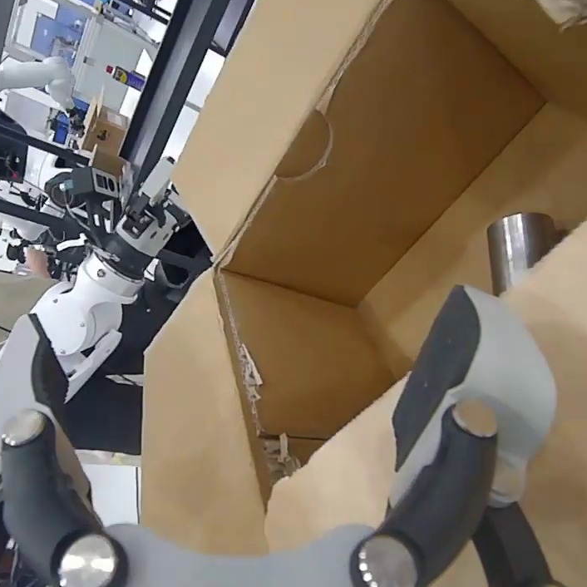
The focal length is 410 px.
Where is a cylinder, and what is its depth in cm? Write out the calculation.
Location: (520, 239)
Opposite edges: (490, 265), (547, 214)
Size in the image = √((547 − 490)² + (265 − 214)²) = 76 px
Physical size ≈ 4.4 cm
Distance from the camera = focal length × physical size ÷ size in the image = 410 × 4.4 ÷ 76 = 23.7 cm
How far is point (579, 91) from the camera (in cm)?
20.7
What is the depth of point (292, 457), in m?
0.22
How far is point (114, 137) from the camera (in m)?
1.63
